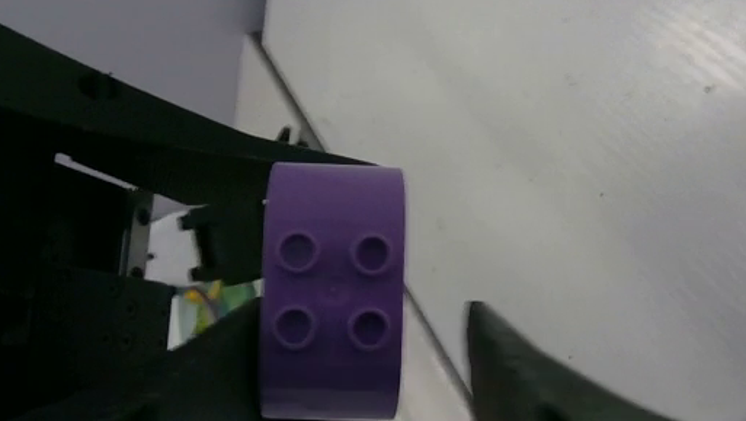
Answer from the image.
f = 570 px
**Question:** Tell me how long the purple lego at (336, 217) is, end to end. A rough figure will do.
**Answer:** About 6 centimetres

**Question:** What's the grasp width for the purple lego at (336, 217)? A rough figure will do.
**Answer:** About 3 centimetres

